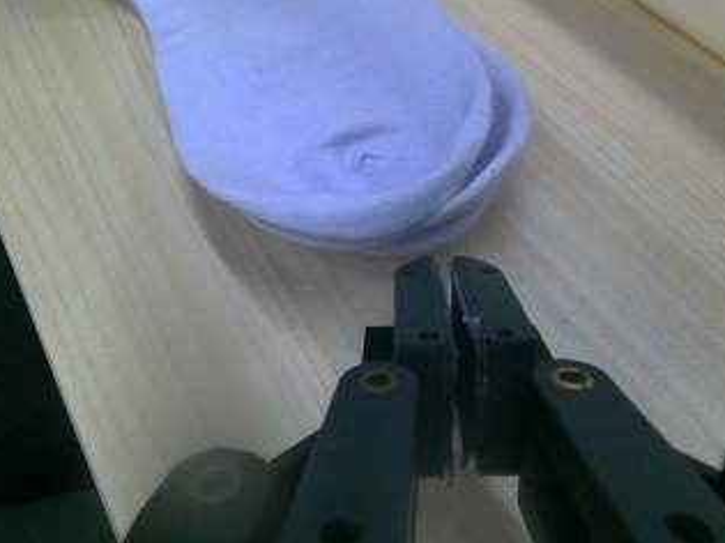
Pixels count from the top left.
19 cm — is the sock at pixel (357, 118) closer than that to the camera?
(A) Yes
(B) No
A
How long would a straight line from the sock at pixel (357, 118) to the point at (664, 178) be?
(A) 8.1 cm
(B) 4.3 cm
(C) 15.2 cm
(D) 28.5 cm
A
If I'm looking through this camera, how far away is the point at (664, 178)?
(A) 18.5 cm
(B) 27.6 cm
(C) 8.3 cm
(D) 12.4 cm
D
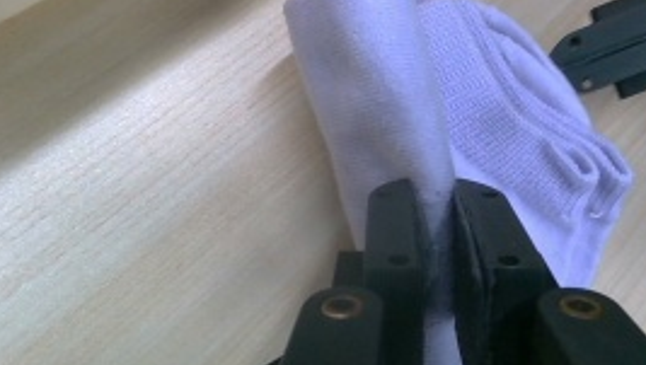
20 cm — is the point at (323, 242) closer than that to the camera?
(A) Yes
(B) No
A
How long would a straight line from the sock at pixel (499, 119) to the point at (627, 213) be?
(A) 9.9 cm
(B) 5.8 cm
(C) 3.4 cm
(D) 16.9 cm
A
If I'm looking through this camera, how far away is the sock at pixel (499, 119)?
(A) 5.5 cm
(B) 11.2 cm
(C) 2.7 cm
B
